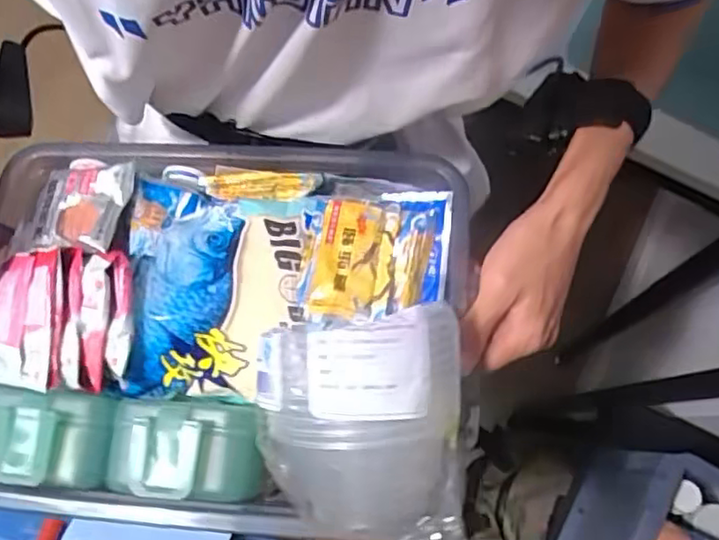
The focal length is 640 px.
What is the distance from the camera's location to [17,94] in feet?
1.561

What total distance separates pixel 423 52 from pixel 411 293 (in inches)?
6.66

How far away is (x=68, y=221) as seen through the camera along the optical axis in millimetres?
464

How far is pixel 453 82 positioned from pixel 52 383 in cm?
33.0

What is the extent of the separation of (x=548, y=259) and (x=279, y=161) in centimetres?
22.9

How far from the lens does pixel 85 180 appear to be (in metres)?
0.473

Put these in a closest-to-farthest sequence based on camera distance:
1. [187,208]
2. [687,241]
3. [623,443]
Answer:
[187,208] < [623,443] < [687,241]

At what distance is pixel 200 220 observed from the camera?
1.577 feet

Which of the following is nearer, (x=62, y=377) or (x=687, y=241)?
(x=62, y=377)

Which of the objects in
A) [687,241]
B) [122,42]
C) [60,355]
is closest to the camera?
[122,42]

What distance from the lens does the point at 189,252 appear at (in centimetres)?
46.7

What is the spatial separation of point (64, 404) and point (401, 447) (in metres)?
0.241

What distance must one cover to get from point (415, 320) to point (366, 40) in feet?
0.525

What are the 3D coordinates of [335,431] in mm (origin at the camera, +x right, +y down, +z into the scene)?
(-14, 95, 377)

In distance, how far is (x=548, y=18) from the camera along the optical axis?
34.0 cm

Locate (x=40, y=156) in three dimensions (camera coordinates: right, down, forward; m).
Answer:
(-0.252, -0.090, 0.492)

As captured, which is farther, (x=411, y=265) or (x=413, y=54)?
(x=411, y=265)

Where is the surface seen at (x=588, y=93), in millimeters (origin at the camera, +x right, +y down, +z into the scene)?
(159, -122, 457)

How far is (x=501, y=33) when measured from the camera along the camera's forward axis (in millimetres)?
348

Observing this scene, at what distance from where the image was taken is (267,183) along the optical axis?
0.488 m

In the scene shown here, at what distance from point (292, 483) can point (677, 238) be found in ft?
4.554

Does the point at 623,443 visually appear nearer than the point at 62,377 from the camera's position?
No

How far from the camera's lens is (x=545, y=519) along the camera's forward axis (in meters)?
1.080
